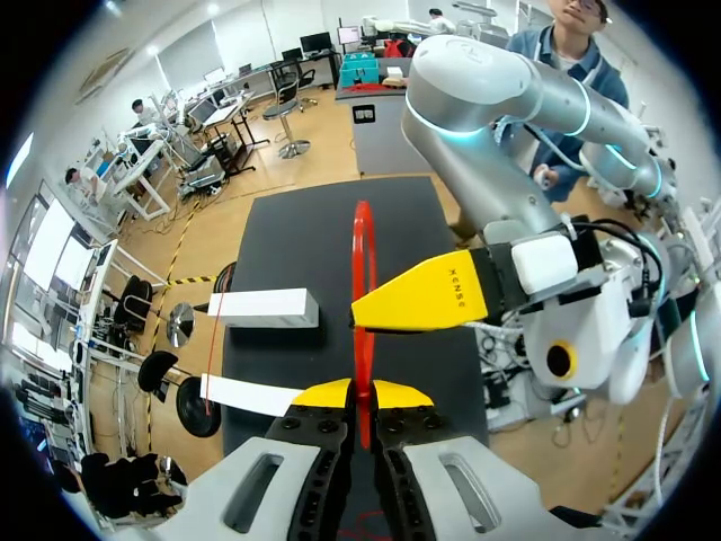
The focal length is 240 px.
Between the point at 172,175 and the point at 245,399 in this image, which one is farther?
the point at 172,175

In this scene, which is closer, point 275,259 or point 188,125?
point 275,259

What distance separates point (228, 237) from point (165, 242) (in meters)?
1.030

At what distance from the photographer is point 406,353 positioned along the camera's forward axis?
54.8 centimetres

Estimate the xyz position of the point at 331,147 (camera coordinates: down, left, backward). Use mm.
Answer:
(-1414, 366, -2255)

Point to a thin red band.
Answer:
(361, 259)

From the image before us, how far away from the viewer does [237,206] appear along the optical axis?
1977 millimetres

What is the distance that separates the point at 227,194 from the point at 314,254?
2.094 m

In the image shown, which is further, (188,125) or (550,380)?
(188,125)

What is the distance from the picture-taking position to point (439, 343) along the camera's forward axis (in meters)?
0.551

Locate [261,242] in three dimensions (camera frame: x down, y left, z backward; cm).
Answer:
(-12.1, 34.7, -73.7)

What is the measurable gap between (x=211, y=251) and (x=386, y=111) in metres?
1.813

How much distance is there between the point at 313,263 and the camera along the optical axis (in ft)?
2.239

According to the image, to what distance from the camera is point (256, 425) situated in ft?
1.584

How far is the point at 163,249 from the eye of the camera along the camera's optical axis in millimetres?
1880

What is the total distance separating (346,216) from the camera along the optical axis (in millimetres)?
749

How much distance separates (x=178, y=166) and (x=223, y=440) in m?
3.998

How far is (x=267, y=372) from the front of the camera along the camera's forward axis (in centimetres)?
54.7
